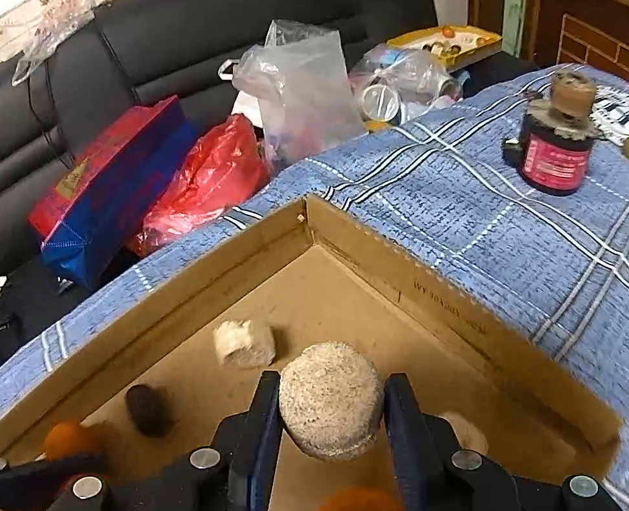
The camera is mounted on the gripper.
relative depth pixel (15, 346) wrt pixel (560, 490) ... 57.4 centimeters
pixel (475, 410) to pixel (317, 367) depth separation ... 5.7 centimeters
pixel (357, 275) depth (from camera) ... 22.6 centimeters
pixel (209, 373) z distance from camera ... 19.6 centimeters
sensor-to-pixel (311, 187) distance ... 26.6 centimeters
